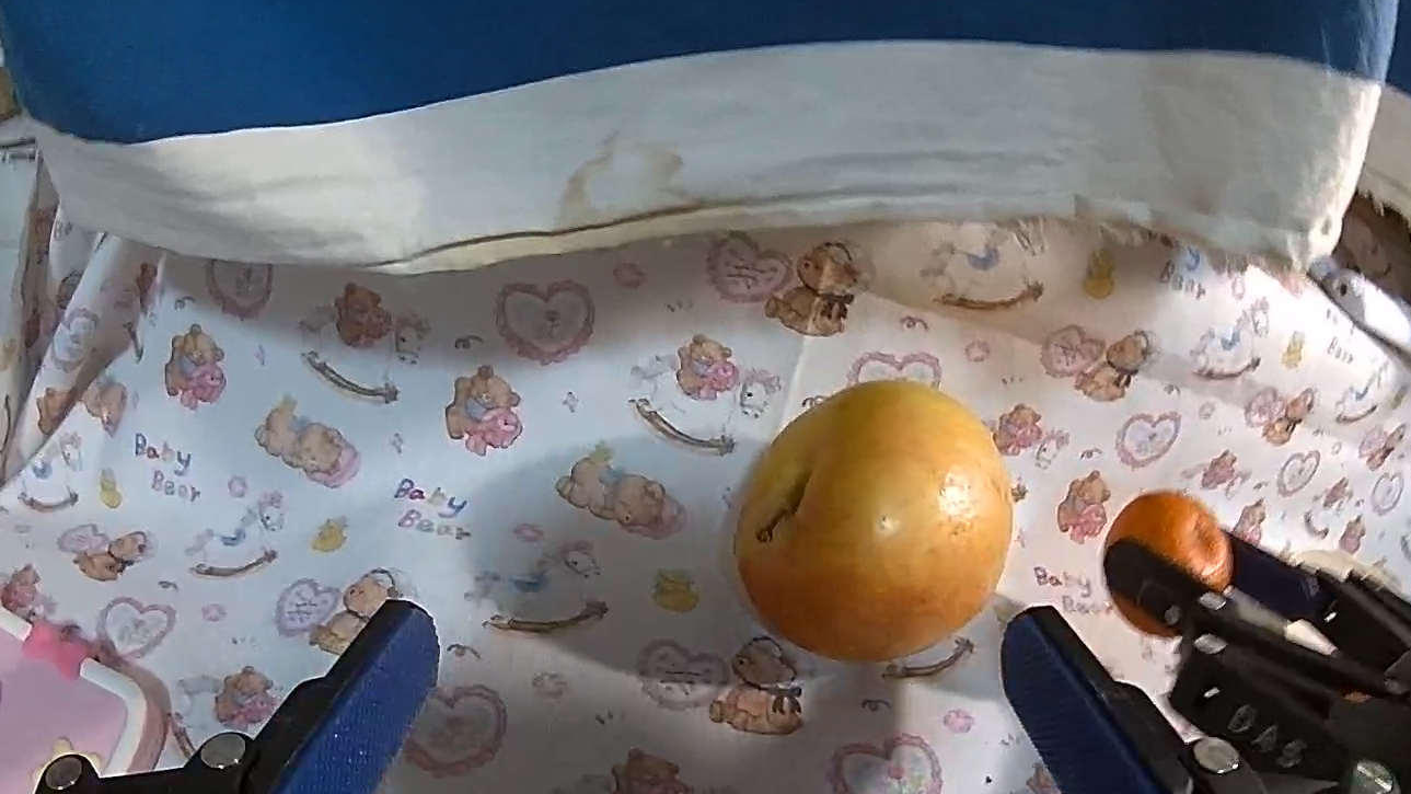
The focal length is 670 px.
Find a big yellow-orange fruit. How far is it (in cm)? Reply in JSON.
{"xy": [872, 519], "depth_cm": 16.6}
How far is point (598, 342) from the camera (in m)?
0.24
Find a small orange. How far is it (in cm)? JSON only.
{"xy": [1170, 524], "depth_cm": 18.0}
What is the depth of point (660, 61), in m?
0.14
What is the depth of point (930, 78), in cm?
13.8
